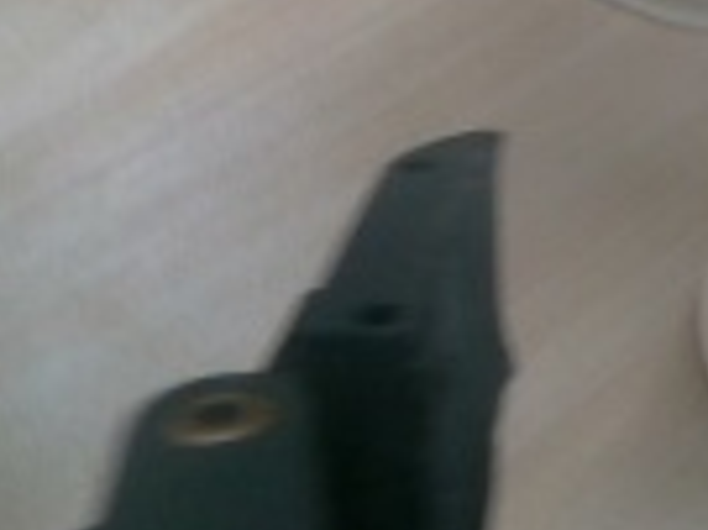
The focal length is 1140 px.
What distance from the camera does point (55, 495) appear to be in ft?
0.561

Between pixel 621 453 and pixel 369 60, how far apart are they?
8.0cm

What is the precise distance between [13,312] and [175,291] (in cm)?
2.2

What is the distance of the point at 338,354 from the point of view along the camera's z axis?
7.7cm

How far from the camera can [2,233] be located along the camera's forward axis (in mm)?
181

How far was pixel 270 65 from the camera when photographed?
0.197 meters

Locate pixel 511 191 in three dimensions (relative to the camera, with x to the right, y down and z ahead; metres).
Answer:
(0.028, -0.013, 0.198)

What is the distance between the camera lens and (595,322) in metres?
0.193

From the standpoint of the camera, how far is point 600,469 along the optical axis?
18.5cm

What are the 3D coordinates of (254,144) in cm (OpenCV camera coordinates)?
(-1.5, -2.0, 19.3)

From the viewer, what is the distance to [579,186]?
20.1cm

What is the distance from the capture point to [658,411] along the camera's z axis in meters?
0.190

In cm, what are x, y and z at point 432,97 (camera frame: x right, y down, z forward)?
(1.4, -3.0, 20.2)

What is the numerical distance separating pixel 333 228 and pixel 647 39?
0.074 metres

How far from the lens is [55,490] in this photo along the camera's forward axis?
0.562 feet
